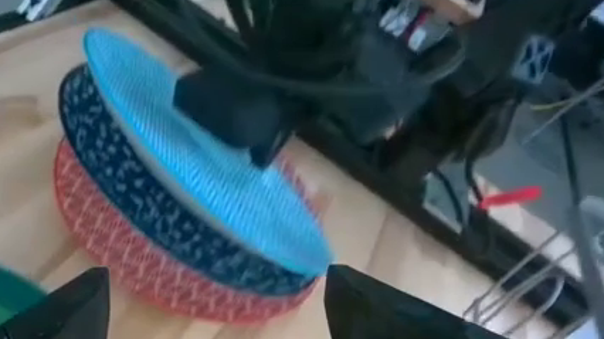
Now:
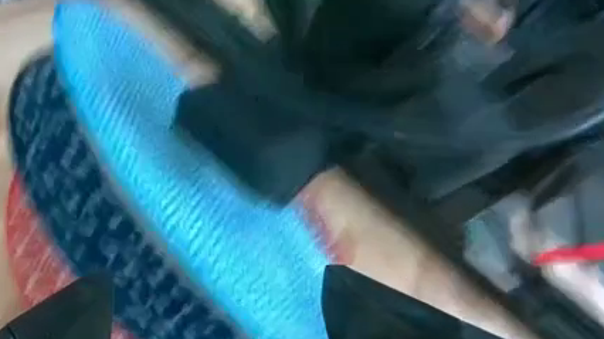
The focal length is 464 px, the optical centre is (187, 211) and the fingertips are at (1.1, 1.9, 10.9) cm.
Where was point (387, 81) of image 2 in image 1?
[321, 59]
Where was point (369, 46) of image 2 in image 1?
[309, 34]
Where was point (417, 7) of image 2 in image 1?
[339, 4]
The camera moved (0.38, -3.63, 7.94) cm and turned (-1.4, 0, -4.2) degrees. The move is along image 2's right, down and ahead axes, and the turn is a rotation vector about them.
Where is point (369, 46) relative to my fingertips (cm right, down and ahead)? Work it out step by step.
Same point in image 1: (309, 34)
Lens distortion: small
Without the rotation = (309, 34) rotated by (1.4, 0, 4.2) degrees = (323, 30)
Parallax in x = 323 - 369 = -46 px
Pixels from centre = 323 - 187 = 136 px
Depth = (focal length × move right - pixels from centre × move ahead) / parallax = (464 × 0.38 - 136 × 7.94) / (-46) = (176.32 - 1079.84) / (-46) = -903.52 / (-46) = 19.6 cm
Right of the camera = (x - centre x) × depth / focal length = (369 - 187) × 19.6 / 464 = 7.7 cm
Down from the camera = (y - centre y) × depth / focal length = (46 - 211) × 19.6 / 464 = -7.0 cm
Offset = (right, down, depth) - fingertips = (7.7, -7.0, 19.6) - (1.1, 1.9, 10.9) = (6.6, -8.9, 8.7) cm
Between the fingers? no
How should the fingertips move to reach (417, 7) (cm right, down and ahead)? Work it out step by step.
Same point in image 1: (339, 4)
Lens distortion: small
Without the rotation = (339, 4) rotated by (1.4, 0, 4.2) degrees = (356, 2)
Parallax in x = 356 - 417 = -61 px
Pixels from centre = 356 - 187 = 169 px
Depth = (focal length × move right - pixels from centre × move ahead) / parallax = (464 × 0.38 - 169 × 7.94) / (-61) = (176.32 - 1341.86) / (-61) = -1165.54 / (-61) = 19.1 cm
Right of the camera ≈ 9.7 cm
Down from the camera ≈ -8.4 cm
Offset = (right, down, depth) - fingertips = (9.7, -8.4, 19.1) - (1.1, 1.9, 10.9) = (8.6, -10.3, 8.2) cm
Between the fingers? no
